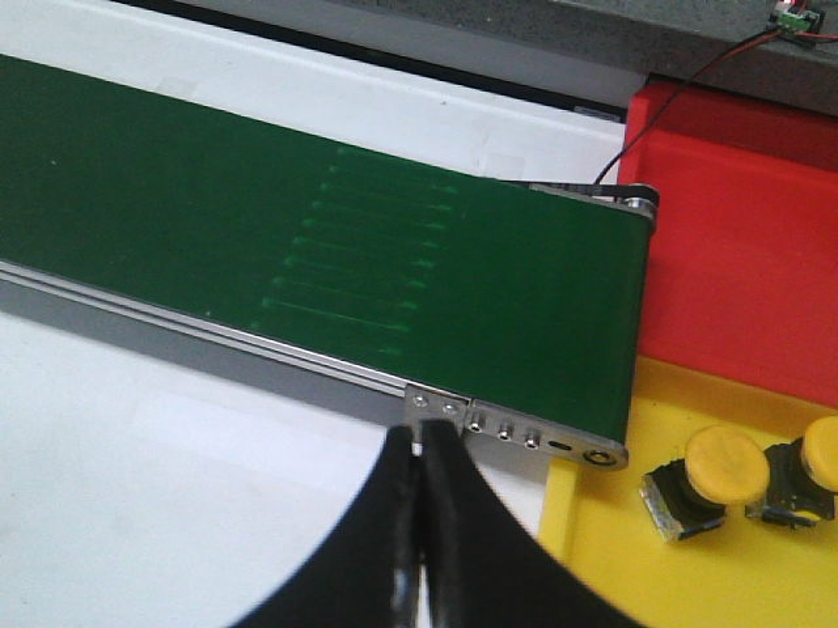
Q: What's the yellow button at (726, 463)'s width, in m? Answer in a sentence.
A: I'd estimate 0.038 meters.
Q: Please give distance of the yellow button at (726, 463) from the yellow tray at (749, 572). Report lengths in m. Tell me briefly.
A: Estimated: 0.089 meters.
Q: Please tell me the depth of the yellow button at (726, 463) as seen from the camera. Report lengths in m. Tell me briefly.
A: Roughly 0.305 meters.
